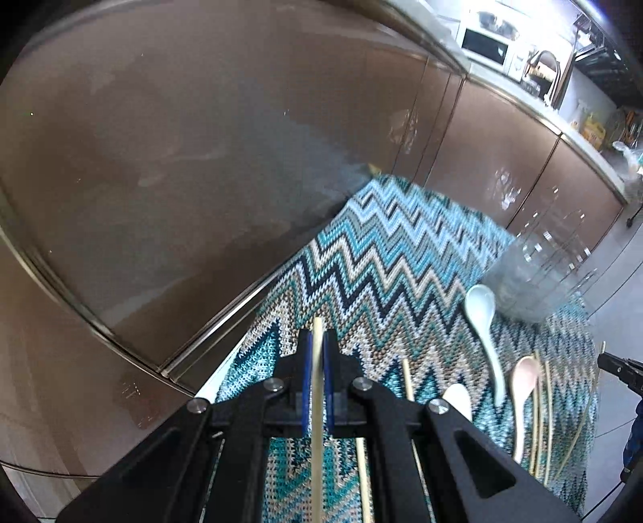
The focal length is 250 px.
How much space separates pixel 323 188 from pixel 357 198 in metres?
0.090

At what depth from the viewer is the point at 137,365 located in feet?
0.598

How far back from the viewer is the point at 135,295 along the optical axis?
0.495ft

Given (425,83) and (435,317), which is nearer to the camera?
(435,317)

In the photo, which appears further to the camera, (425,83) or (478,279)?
(425,83)

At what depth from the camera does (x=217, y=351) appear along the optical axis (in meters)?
0.288

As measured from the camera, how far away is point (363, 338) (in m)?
0.233

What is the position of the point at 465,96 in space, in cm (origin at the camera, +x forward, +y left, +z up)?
(66.5, -59.1, 69.8)

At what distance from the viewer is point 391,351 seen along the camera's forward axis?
0.747 feet

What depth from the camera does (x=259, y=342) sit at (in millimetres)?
213

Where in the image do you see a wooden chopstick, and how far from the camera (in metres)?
(317,402), 0.109 metres

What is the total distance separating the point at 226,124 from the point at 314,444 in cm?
19.5

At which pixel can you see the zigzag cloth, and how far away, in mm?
(382, 257), 303 mm

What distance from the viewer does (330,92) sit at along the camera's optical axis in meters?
0.192

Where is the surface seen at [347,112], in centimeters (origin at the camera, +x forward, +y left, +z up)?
(23.6, -3.4, 18.0)

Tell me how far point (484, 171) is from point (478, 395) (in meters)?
0.995

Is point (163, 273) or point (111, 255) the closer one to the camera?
point (111, 255)

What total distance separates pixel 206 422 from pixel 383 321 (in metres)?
0.214

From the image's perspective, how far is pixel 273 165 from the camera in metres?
0.202
